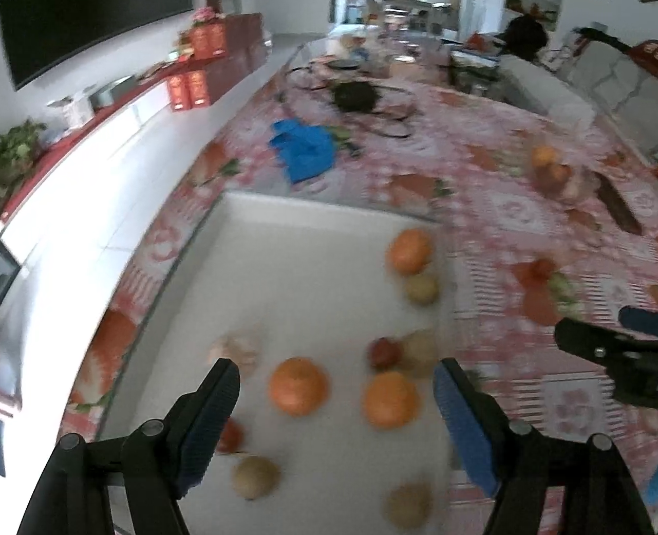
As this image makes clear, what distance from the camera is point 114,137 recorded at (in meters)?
1.375

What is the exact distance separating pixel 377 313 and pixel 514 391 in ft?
0.410

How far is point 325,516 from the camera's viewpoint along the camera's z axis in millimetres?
144

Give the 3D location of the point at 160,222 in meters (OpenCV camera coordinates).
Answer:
(-0.156, -0.043, 0.260)

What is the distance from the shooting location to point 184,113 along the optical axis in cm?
180.3

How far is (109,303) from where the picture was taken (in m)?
0.197

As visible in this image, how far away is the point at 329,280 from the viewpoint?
0.843 feet

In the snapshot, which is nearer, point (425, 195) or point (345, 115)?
point (425, 195)

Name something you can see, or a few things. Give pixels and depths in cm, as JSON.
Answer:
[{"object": "greenish fruit", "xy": [421, 287], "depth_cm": 23.2}, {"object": "small red fruit", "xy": [386, 354], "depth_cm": 19.5}, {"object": "blue rag", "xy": [304, 150], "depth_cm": 37.4}, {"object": "white tray", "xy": [292, 219], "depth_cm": 29.3}]

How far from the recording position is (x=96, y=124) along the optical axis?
1.208 metres

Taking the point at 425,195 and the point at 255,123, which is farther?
the point at 255,123

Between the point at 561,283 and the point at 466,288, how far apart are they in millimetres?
122

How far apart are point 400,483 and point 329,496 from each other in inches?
1.77

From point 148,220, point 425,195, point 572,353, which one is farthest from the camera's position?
point 148,220

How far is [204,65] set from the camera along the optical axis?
1.746 m

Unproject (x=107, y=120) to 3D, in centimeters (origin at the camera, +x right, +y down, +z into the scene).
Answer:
(-121.0, -82.0, 127.4)

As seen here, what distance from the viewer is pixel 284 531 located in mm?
136

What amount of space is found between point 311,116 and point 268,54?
2.927 m
